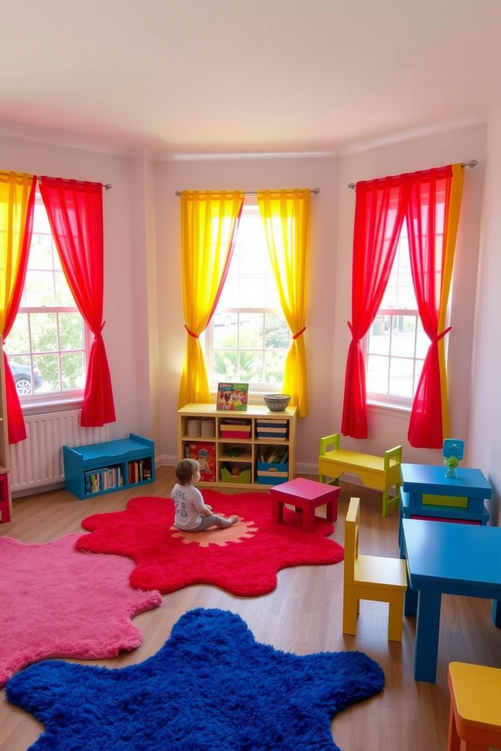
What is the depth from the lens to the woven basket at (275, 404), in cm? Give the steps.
Opposite edges: (263, 397), (290, 397)
Real span across the view ≈ 22.5 cm
Span in pixels = 290 - 263 = 27 px
Focal length ≈ 560 px
Distance from the camera = focal length * real span / span in pixels = 560 * 22.5 / 27 = 466.7 cm
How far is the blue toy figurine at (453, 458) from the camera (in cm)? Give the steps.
Opposite edges: (454, 438), (450, 477)
Real span across the view ≈ 22.6 cm
Span in pixels = sqrt((454 - 450)^2 + (477 - 438)^2) = 39 px
Distance from the camera = focal length * real span / span in pixels = 560 * 22.6 / 39 = 324.5 cm
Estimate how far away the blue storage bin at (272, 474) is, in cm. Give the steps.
Opposite edges: (256, 473), (288, 473)
Real span across the view ≈ 26.3 cm
Span in pixels = 288 - 256 = 32 px
Distance from the camera = focal length * real span / span in pixels = 560 * 26.3 / 32 = 460.2 cm
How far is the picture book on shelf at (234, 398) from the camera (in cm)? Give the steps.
Opposite edges: (216, 397), (248, 397)
Real span across the view ≈ 26.2 cm
Span in pixels = 248 - 216 = 32 px
Distance from the camera = focal length * real span / span in pixels = 560 * 26.2 / 32 = 458.5 cm
